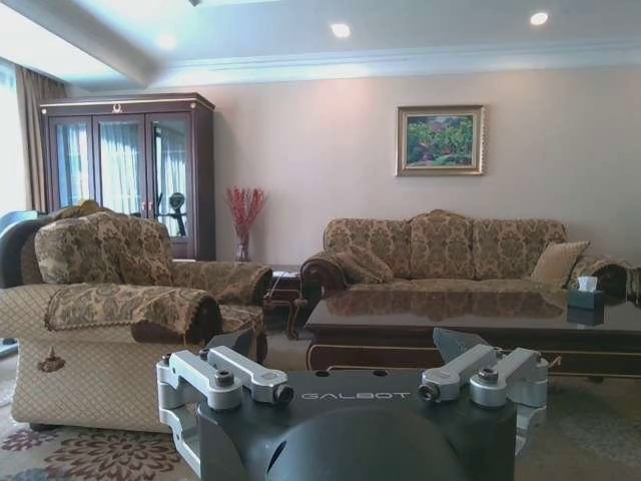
Query: Give me the range from the camera to pixel (365, 51). Report lengths in centimetres. A rough figure will do. Reply in plain English.
Result: Pixel (365, 51) has a depth from the camera of 372 cm.
Query: Is it the case that pixel (66, 257) lies farther from the camera than pixel (257, 23)? (Y/N)
Result: N
Query: Is pixel (491, 70) more distant from the camera than 470 cm? (Y/N)
Result: N
Query: Camera-to-pixel (521, 244) range? Report lengths in centimetres. A rough figure will do. Reply in plain English.
Result: From where the picture was taken, pixel (521, 244) is about 336 cm away.
Query: how far apart pixel (599, 309) and pixel (365, 51)
Report lengths in centimetres. A rough figure will do. Reply in plain English.
Result: The direct distance between pixel (599, 309) and pixel (365, 51) works out to 295 cm.
Query: Judging from the image, how far is pixel (521, 244) from pixel (238, 109)? Report lengths in centimetres. A rough figure will do. Reply in plain English.
Result: The segment joining pixel (521, 244) and pixel (238, 109) has a length of 291 cm.
